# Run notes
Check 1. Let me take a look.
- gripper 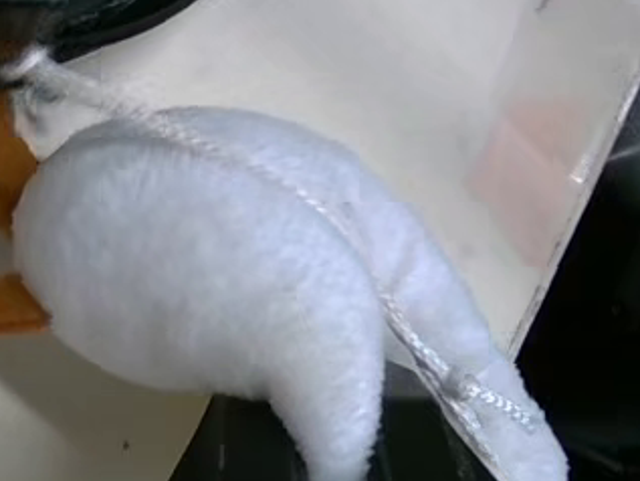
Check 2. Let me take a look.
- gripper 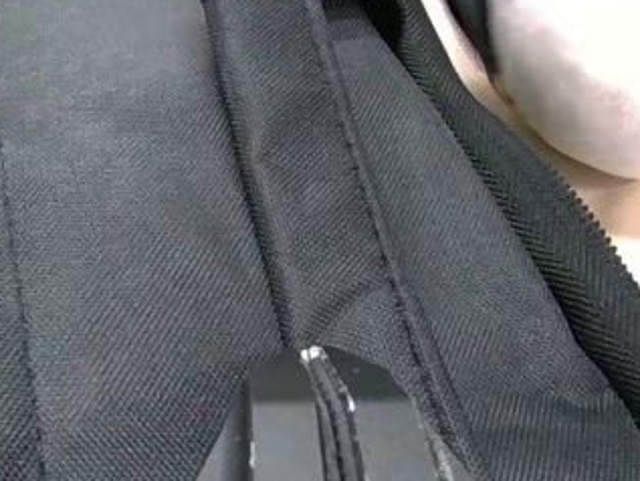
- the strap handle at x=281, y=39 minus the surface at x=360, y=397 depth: 0.060 m
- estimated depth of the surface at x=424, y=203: 0.125 m
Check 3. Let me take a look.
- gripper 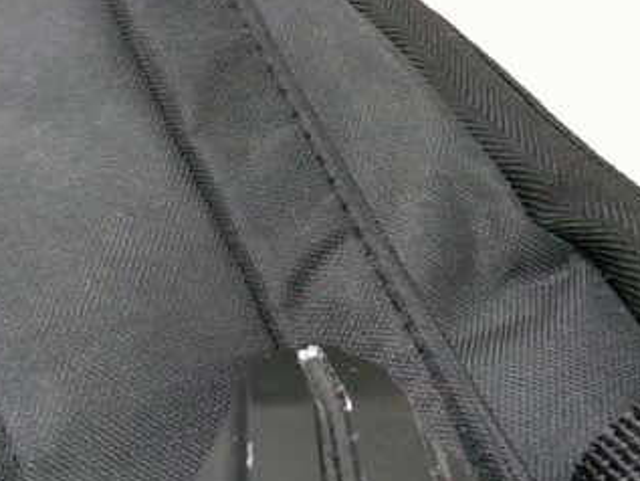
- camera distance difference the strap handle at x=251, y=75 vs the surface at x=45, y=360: 0.024 m
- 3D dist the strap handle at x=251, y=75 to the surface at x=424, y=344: 0.050 m
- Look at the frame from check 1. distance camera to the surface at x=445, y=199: 0.160 m
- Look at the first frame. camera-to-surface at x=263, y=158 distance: 0.079 m
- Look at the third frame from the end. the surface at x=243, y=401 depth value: 0.070 m
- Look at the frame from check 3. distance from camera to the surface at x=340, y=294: 0.104 m
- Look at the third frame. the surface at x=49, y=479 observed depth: 0.091 m
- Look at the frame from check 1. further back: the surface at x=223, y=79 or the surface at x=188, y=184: the surface at x=223, y=79
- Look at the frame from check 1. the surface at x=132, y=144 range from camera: 0.079 m
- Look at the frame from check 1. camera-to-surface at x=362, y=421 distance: 0.067 m
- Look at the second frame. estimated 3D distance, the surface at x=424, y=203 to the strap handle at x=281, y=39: 0.038 m
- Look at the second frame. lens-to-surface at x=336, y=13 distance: 0.152 m
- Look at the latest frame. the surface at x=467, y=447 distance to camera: 0.092 m
